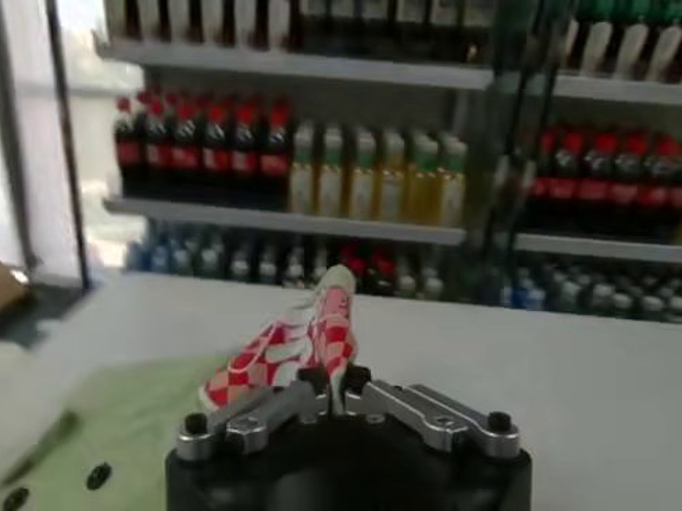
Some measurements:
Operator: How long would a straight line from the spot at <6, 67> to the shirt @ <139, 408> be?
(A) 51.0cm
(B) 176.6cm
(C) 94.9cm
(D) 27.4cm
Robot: (B)
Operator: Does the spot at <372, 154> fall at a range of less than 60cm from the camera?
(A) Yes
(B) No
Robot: (B)
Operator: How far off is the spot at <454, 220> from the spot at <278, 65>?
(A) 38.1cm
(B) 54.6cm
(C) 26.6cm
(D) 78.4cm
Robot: (B)
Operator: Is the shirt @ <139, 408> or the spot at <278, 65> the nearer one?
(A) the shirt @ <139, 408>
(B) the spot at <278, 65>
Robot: (A)
